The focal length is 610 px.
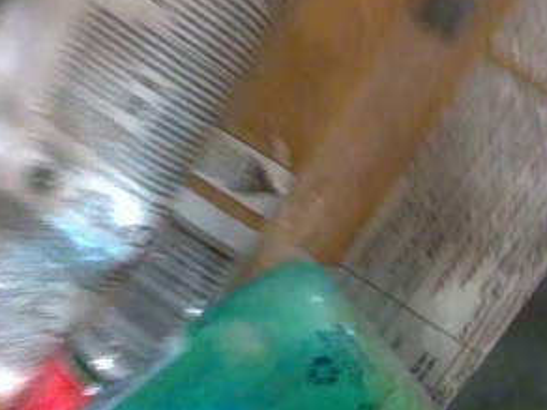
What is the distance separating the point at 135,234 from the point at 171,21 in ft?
0.157

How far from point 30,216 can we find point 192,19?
0.057 meters

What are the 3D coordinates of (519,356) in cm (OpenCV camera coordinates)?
(7.0, 4.3, 17.4)

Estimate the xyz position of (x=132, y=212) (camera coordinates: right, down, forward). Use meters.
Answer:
(-0.032, 0.002, 0.137)

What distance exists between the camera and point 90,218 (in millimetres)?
137

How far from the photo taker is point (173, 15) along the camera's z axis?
133 mm

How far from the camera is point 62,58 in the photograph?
136 mm

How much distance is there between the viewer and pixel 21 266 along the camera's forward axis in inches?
5.52

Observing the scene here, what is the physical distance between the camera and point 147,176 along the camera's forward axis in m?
0.137

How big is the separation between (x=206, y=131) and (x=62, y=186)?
35mm

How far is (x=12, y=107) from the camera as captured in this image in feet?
0.453

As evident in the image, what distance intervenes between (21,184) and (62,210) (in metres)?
0.011

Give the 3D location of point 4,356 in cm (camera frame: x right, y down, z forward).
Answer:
(-6.8, 3.9, 14.9)

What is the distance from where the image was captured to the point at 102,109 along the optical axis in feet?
0.444

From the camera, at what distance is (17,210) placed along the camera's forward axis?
138 millimetres

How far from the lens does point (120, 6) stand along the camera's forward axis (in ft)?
0.438
